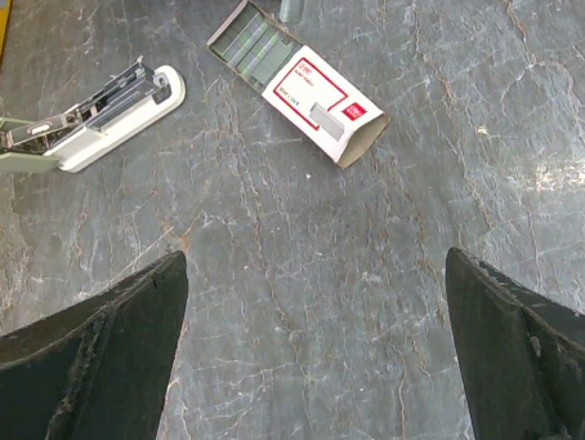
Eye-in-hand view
the spot at pixel [452, 48] vs the spot at pixel [153, 195] farther: the spot at pixel [153, 195]
the spot at pixel [23, 333] depth: 3.7 inches
the spot at pixel [311, 343] camera distance: 10.7 inches
camera range to the spot at pixel [402, 337]: 9.9 inches
the spot at pixel [446, 143] z distance from camera: 10.2 inches
Euclidean the spot at pixel [446, 143]–the spot at pixel [153, 195]: 7.2 inches
point-to-point distance the spot at pixel [402, 337]–the spot at pixel [187, 243]: 5.5 inches
the spot at pixel [187, 243] camera depth: 12.2 inches
